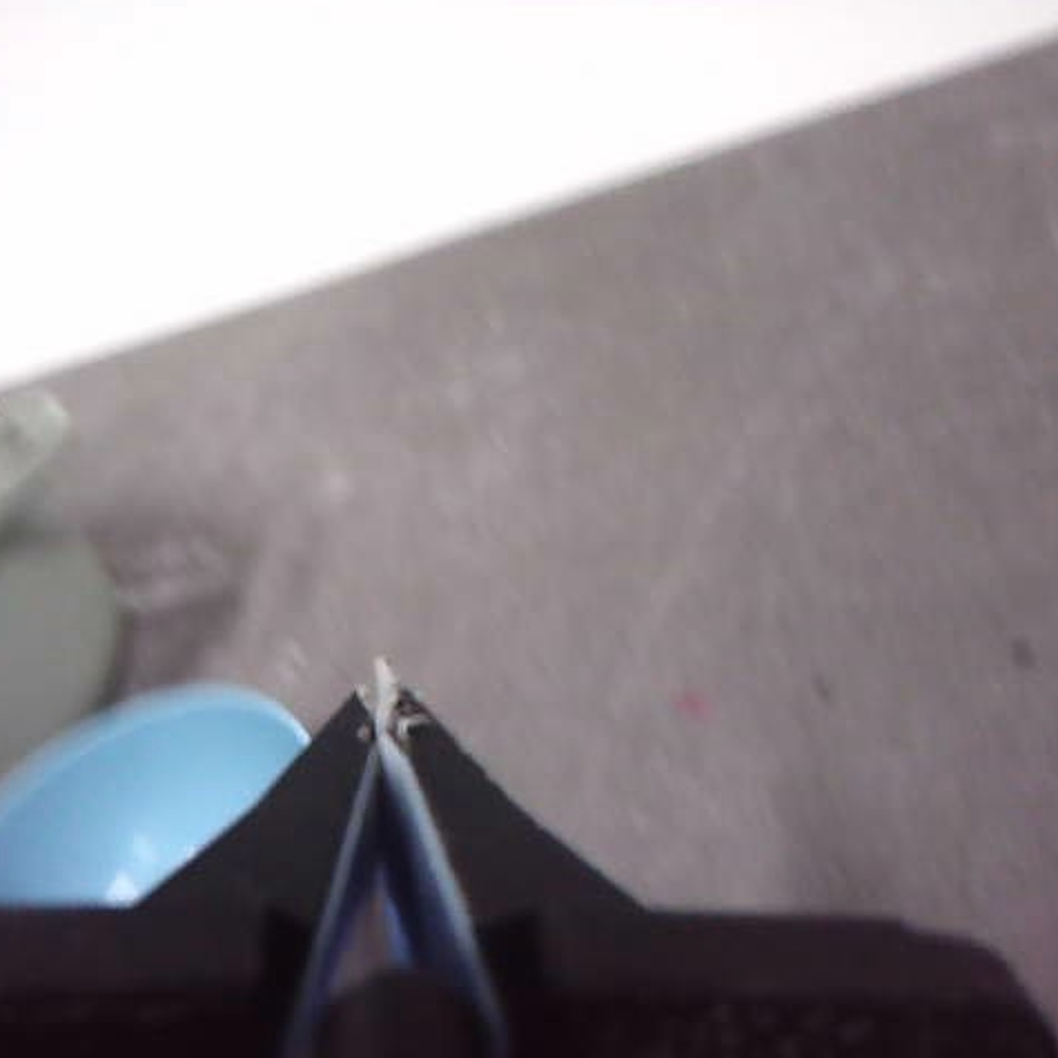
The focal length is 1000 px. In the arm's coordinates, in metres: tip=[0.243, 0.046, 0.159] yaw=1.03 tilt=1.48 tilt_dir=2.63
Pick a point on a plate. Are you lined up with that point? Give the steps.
Plate: pixel (108, 800)
Where the gripper would land if it went straight down: below the image
Offset right in the image ≈ -0.123 m
Offset up in the image ≈ 0.130 m
Image right, in the arm's axes = (cos(yaw), sin(yaw)) = (cos(1.03), sin(1.03)) = (0.515, 0.857)
Image up, in the arm's axes = (-sin(yaw), cos(yaw)) = (-0.857, 0.515)
Move = offset right × image right + offset up × image up = -0.123 × (0.515, 0.857) + 0.130 × (-0.857, 0.515) = (-0.175, -0.038) m
Target = tip + move = (0.243, 0.046) + (-0.175, -0.038) = (0.068, 0.008) m
Distance to move = √((-0.175)² + (-0.038)²) = 0.179 m
Lined up (within 0.02 m)? 0.179 ≥ 0.02, so no
